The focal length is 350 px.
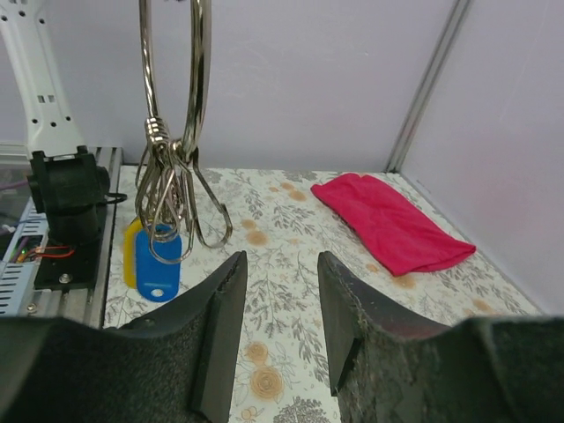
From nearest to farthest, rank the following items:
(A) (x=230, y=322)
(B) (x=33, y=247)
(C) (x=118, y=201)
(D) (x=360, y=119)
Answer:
(A) (x=230, y=322), (B) (x=33, y=247), (C) (x=118, y=201), (D) (x=360, y=119)

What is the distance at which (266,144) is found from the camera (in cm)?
86.1

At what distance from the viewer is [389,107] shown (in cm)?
89.6

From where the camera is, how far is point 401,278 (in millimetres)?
606

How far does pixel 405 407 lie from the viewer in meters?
0.053

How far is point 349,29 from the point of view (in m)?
0.746

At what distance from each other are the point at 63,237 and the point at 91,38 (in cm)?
38.6

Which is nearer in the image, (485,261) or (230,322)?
(230,322)

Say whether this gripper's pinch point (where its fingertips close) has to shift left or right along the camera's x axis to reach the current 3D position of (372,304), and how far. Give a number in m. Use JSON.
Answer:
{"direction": "right", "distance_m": 0.023}

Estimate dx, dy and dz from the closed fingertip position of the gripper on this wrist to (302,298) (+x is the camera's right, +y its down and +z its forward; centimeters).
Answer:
(2.7, 10.6, 37.2)

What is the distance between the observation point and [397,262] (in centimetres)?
61.8

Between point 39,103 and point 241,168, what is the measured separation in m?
0.516

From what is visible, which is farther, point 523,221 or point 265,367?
point 523,221

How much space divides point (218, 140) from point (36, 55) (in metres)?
0.449

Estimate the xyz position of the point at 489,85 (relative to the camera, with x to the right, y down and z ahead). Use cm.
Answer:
(43.5, -27.7, 72.5)

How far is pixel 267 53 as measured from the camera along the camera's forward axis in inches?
28.70

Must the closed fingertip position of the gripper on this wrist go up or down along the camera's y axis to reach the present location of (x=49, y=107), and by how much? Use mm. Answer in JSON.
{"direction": "up", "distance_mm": 147}

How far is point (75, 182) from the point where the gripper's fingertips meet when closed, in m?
0.387

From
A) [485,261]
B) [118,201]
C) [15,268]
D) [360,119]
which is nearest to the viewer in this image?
[15,268]

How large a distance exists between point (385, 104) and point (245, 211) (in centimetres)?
48.7

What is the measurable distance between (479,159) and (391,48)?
0.326 meters

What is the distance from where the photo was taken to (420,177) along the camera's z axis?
0.923m

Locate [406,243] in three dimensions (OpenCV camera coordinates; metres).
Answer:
(0.235, 0.054, 0.666)

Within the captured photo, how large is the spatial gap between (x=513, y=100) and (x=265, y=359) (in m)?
0.675

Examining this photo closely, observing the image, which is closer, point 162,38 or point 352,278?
point 352,278

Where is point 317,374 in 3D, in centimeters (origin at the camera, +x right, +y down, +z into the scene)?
(4.0, 19.7, 42.6)

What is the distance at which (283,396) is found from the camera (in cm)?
39.5
